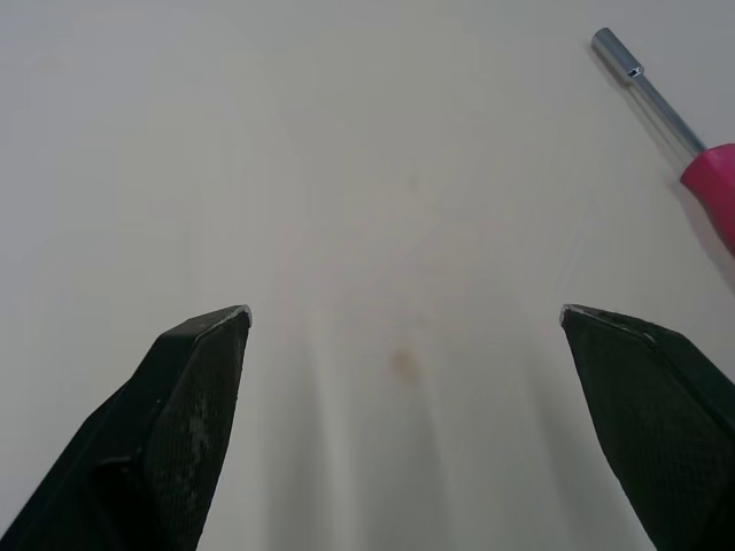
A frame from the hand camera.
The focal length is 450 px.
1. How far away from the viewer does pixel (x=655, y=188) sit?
Judging by eye, pixel (x=655, y=188) is 0.188 metres from the camera.
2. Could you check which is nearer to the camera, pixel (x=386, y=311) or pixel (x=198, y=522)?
Comparing pixel (x=386, y=311) and pixel (x=198, y=522), the smaller distance from the camera belongs to pixel (x=198, y=522).
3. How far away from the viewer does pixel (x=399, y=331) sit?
In this image, the depth of pixel (x=399, y=331) is roughly 0.157 metres.
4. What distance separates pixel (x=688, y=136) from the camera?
Looking through the camera, pixel (x=688, y=136) is about 0.194 metres away.
